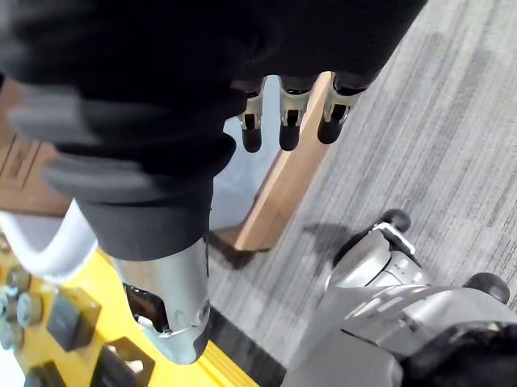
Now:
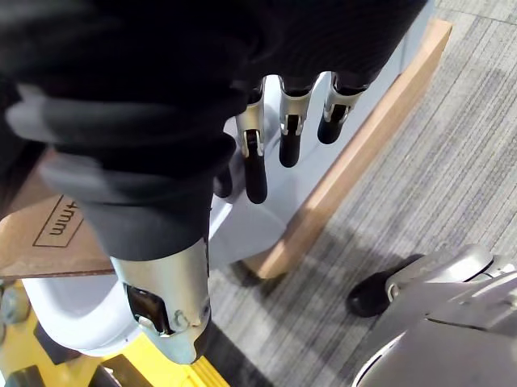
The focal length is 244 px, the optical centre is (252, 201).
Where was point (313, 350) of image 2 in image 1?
[303, 317]
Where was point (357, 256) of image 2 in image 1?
[332, 225]
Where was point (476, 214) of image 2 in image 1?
[434, 168]
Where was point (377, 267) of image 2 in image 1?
[351, 231]
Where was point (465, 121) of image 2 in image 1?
[414, 85]
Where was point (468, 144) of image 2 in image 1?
[419, 106]
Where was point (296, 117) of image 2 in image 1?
on the gripper
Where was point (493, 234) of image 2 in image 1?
[452, 184]
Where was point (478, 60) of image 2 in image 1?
[420, 28]
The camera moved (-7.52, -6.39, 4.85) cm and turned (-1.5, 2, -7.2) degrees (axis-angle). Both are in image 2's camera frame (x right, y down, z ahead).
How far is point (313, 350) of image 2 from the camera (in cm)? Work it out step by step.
Match in image 1: (303, 317)
Lens distortion: small
Corrected for the turn = (303, 317) rotated by (1.5, -2, 7.2) degrees = (279, 313)
Disparity in y = 313 - 350 = -37 px
Pixels from centre = 313 - 201 = 112 px
Depth = (focal length * move down - pixels from centre * move ahead) / disparity = (244 * (-6.39) - 112 * 4.85) / (-37) = (-1559.16 - 543.2) / (-37) = -2102.36 / (-37) = 56.8 cm
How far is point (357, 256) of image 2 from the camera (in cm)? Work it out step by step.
Match in image 1: (332, 225)
Lens distortion: small
Corrected for the turn = (332, 225) rotated by (1.5, -2, 7.2) degrees = (319, 228)
Disparity in x = 319 - 357 = -38 px
Pixels from centre = 319 - 252 = 67 px
Depth = (focal length * move right - pixels from centre * move ahead) / disparity = (244 * (-7.52) - 67 * 4.85) / (-38) = (-1834.88 - 324.95) / (-38) = -2159.83 / (-38) = 56.8 cm
